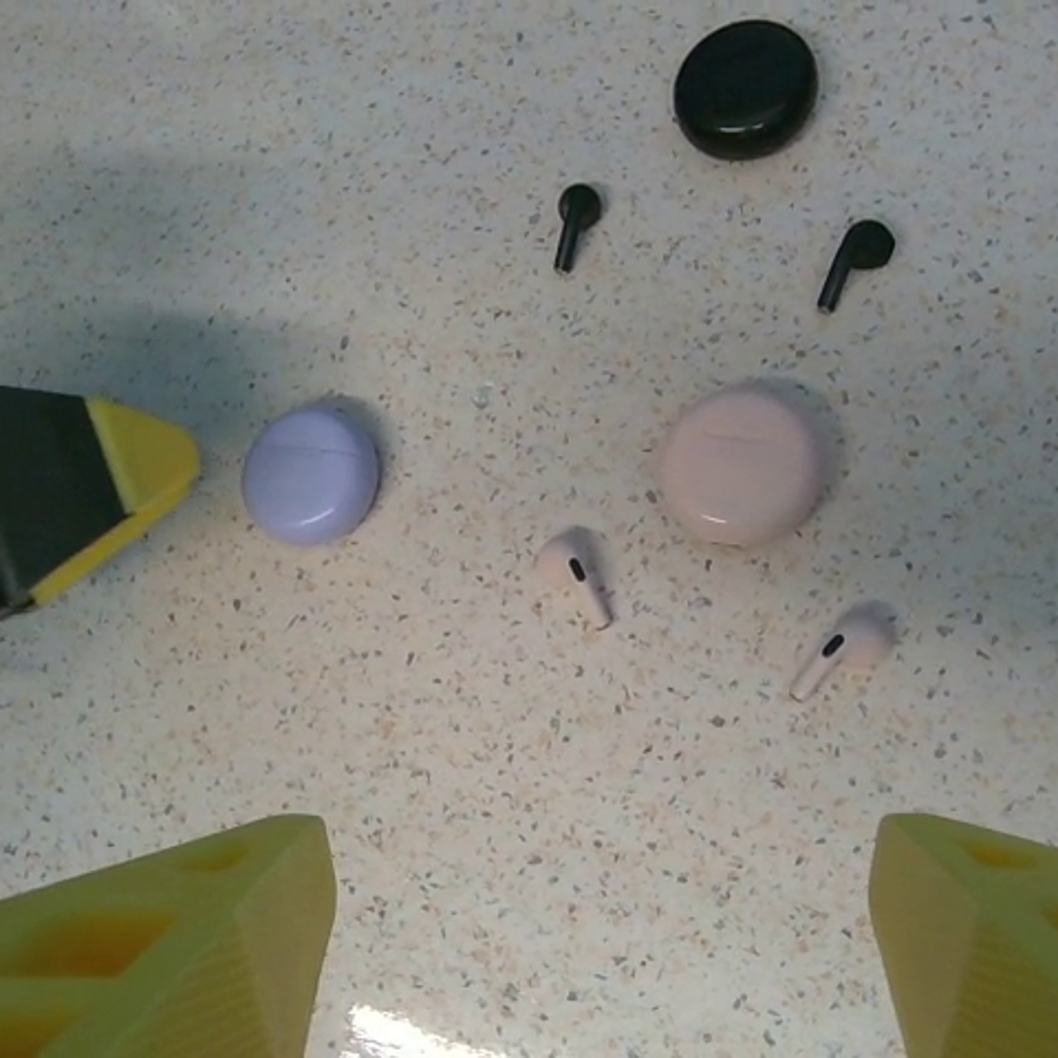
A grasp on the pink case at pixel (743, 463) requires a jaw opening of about 2.4 in.
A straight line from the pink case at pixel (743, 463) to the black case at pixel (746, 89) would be 5.2 in long.
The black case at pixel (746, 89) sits 11.4 in from the camera.
